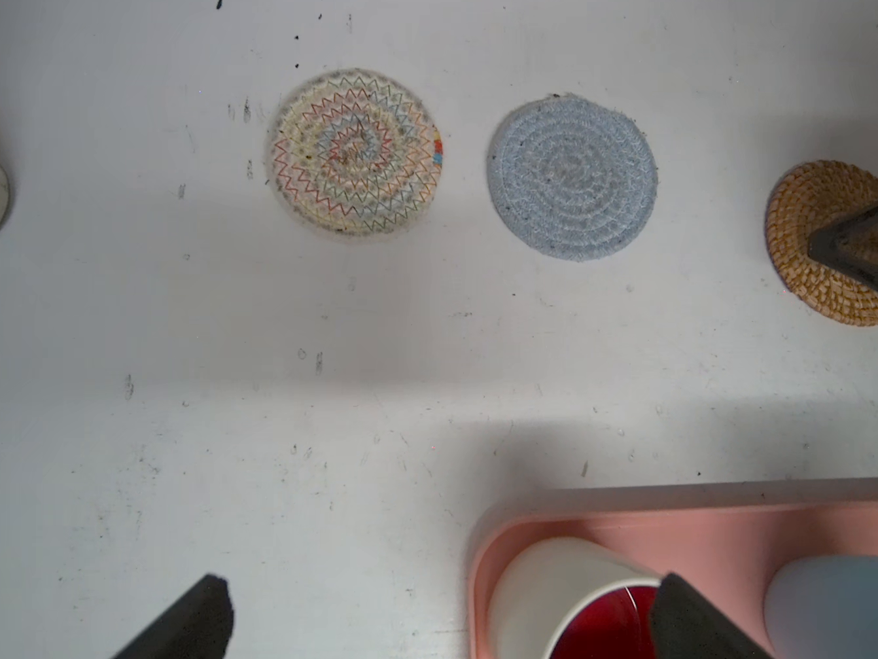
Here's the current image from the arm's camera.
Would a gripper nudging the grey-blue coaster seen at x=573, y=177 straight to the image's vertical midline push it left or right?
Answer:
Left
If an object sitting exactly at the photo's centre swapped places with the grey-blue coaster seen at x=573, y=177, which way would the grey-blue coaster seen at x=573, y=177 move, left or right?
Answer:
Left
